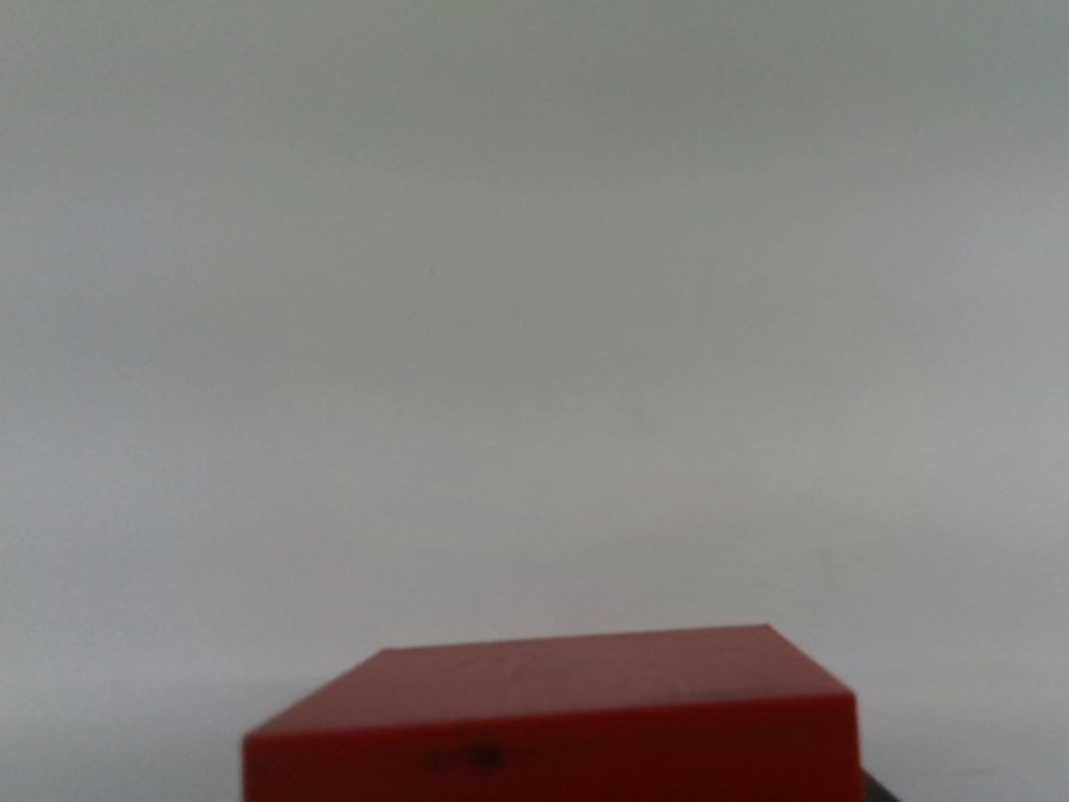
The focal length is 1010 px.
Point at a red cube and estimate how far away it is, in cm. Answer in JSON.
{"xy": [551, 714], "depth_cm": 8.7}
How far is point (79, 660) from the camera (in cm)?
15.1
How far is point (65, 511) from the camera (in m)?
0.151
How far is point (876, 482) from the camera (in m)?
0.160
